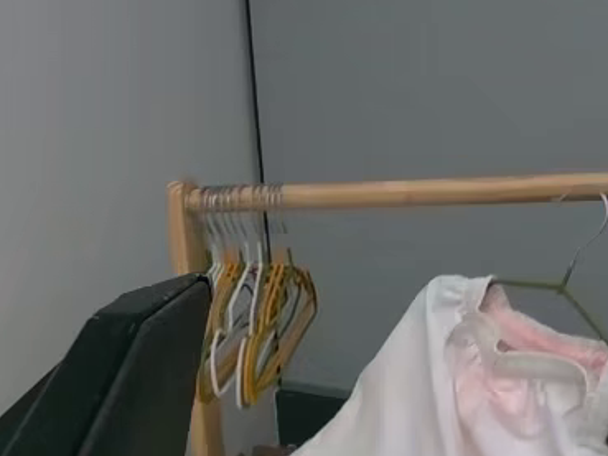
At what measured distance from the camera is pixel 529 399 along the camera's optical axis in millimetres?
493

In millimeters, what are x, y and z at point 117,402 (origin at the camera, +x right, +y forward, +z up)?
(-20, 70, -19)

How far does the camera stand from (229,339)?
0.62m

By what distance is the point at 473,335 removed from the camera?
541 mm

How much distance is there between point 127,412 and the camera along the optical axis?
0.07 metres

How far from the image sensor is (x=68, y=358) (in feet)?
0.24

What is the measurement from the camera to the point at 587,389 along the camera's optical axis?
464mm

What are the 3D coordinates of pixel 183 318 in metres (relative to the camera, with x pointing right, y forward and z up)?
(-0.017, 0.094, -0.013)

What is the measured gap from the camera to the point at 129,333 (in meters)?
0.08

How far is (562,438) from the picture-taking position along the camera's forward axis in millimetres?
457

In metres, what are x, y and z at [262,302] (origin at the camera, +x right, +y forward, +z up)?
(-0.041, 0.656, -0.075)

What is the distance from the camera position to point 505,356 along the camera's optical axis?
50.9 cm
